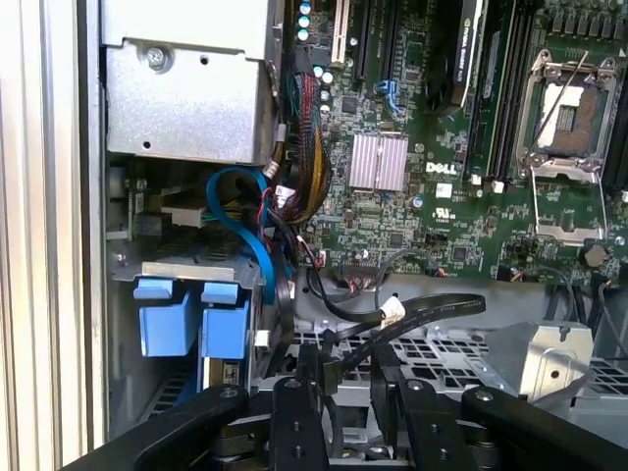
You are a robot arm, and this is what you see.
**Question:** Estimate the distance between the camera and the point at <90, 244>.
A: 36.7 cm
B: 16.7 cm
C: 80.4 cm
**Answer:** B

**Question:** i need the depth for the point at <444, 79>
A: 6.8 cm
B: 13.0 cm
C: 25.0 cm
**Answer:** C

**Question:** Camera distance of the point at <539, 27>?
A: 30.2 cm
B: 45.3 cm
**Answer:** A

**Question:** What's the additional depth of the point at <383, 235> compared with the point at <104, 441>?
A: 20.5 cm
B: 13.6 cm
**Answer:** B

